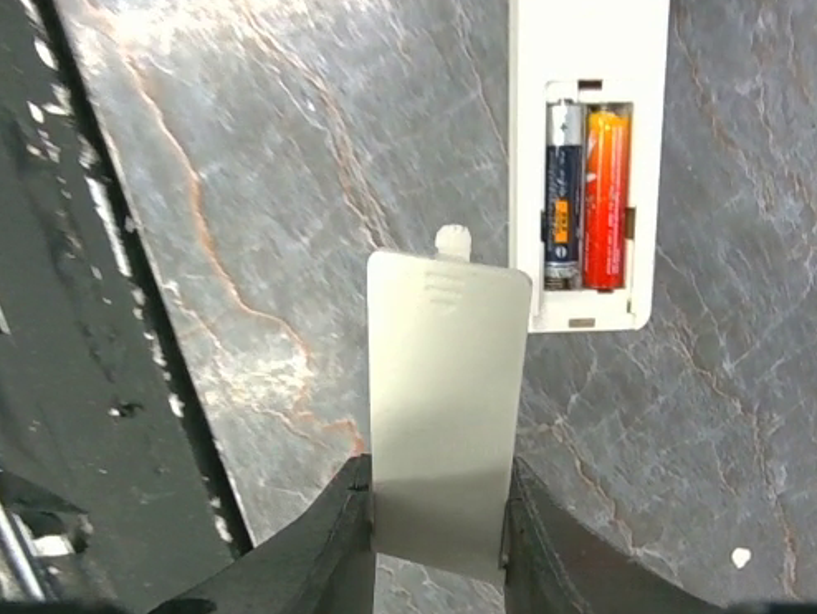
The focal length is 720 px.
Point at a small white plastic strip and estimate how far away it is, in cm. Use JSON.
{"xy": [447, 303], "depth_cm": 11.6}
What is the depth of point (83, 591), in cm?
22.3
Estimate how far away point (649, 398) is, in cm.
21.4
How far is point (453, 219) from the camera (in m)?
0.196
